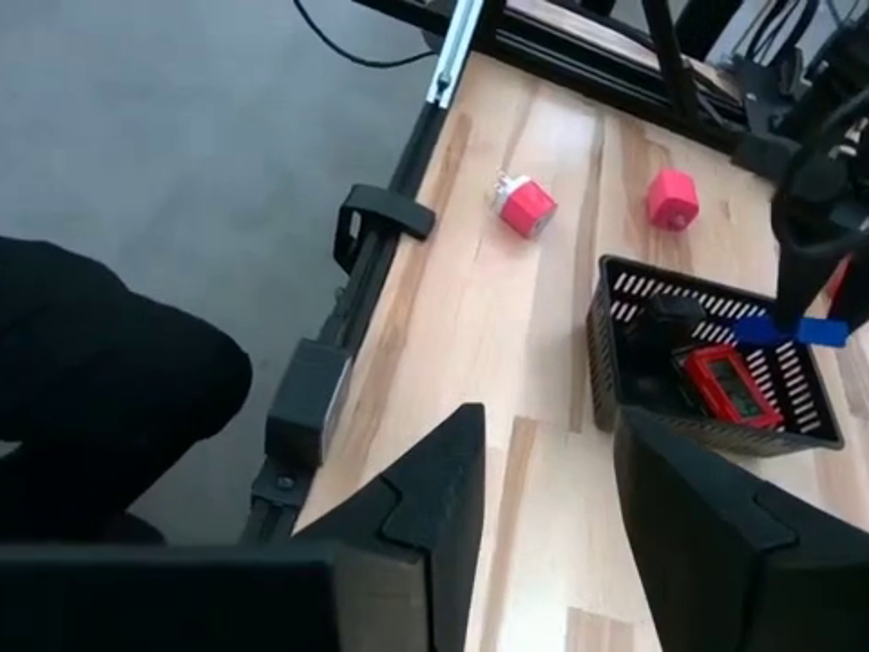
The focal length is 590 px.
Query: With the gripper opened to 25 millimetres, will the red block at (670, 201) fit between the fingers? (yes/no)
Result: no
Query: Let me check the distance from the red block at (670, 201) to the black slotted basket at (788, 381). Give it in mm.
Result: about 174 millimetres
Query: Which is farther out, the red block at (670, 201) or the black slotted basket?
Result: the red block
